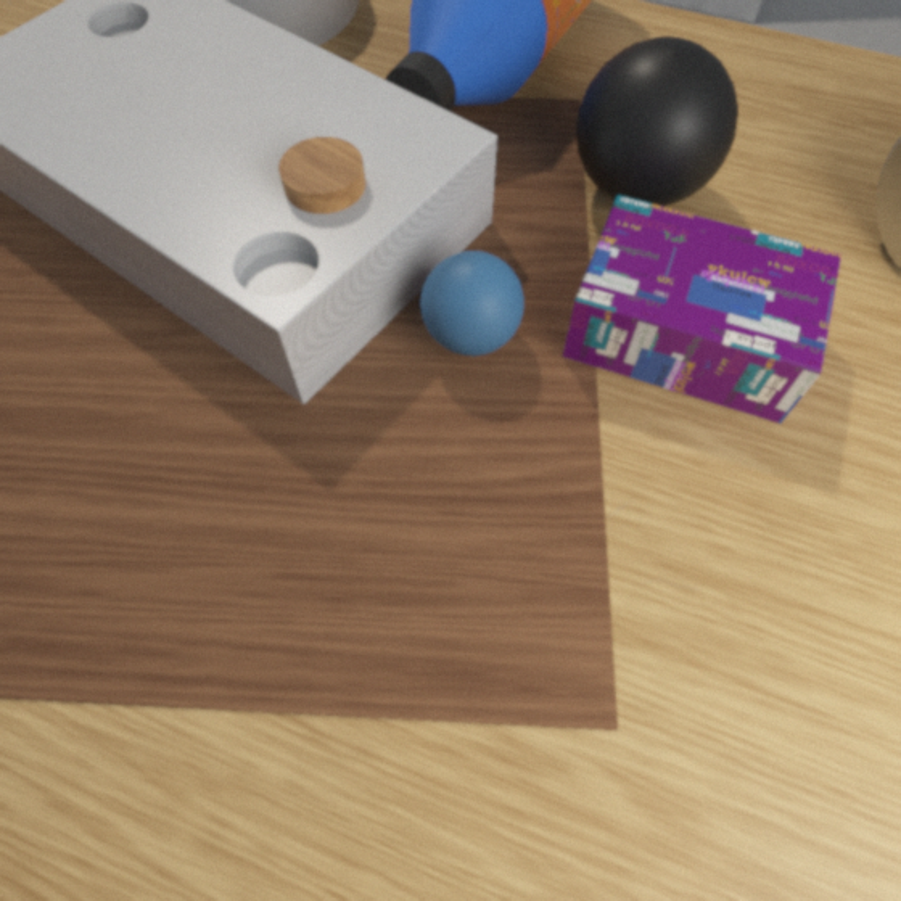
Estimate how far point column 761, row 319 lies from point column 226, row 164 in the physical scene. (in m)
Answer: 0.21m
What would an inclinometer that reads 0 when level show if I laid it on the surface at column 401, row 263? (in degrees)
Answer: 90 degrees
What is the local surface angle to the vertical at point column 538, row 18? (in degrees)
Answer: 22 degrees
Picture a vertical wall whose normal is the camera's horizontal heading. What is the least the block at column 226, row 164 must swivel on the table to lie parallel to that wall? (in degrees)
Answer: 38 degrees
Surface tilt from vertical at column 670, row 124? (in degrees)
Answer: 39 degrees
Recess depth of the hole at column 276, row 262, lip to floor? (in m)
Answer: 0.01m
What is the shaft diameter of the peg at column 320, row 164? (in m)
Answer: 0.03m
